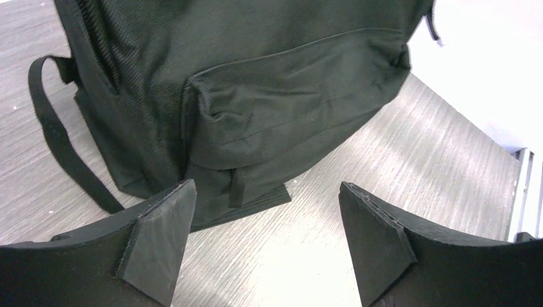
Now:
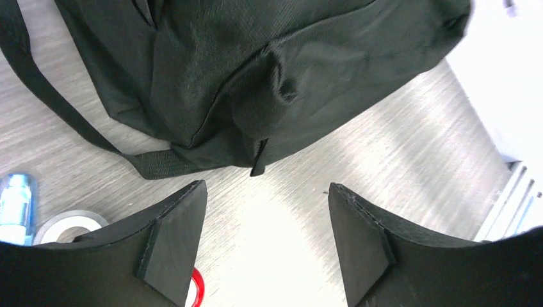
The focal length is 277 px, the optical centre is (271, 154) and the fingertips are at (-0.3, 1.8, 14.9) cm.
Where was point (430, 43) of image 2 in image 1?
[383, 80]
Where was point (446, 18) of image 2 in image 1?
[390, 58]
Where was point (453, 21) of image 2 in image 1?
[396, 59]
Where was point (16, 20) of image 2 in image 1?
[56, 119]
